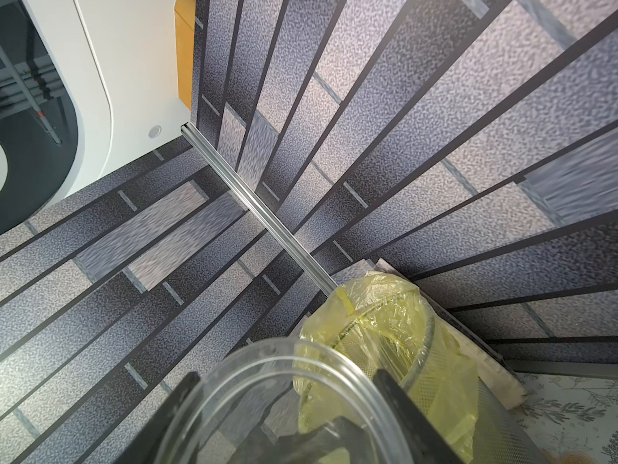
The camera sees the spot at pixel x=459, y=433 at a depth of 279 millimetres.
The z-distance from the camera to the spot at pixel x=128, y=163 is 732 millimetres.
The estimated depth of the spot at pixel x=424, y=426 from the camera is 75 millimetres.
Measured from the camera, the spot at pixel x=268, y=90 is 584 millimetres away.
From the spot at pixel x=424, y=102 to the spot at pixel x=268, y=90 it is 325 millimetres.
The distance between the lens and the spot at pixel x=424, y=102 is 419 millimetres.
